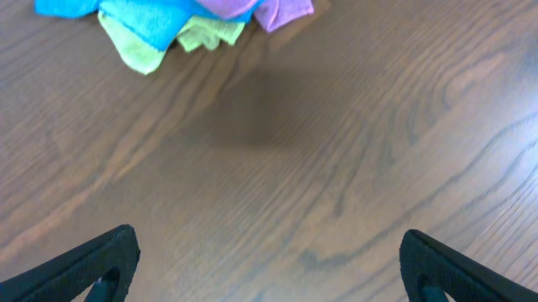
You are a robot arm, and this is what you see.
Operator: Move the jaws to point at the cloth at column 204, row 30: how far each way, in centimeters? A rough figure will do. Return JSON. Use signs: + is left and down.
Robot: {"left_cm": 7, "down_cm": -7}
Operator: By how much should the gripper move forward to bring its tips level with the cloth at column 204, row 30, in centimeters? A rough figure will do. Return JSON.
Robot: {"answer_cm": 25}
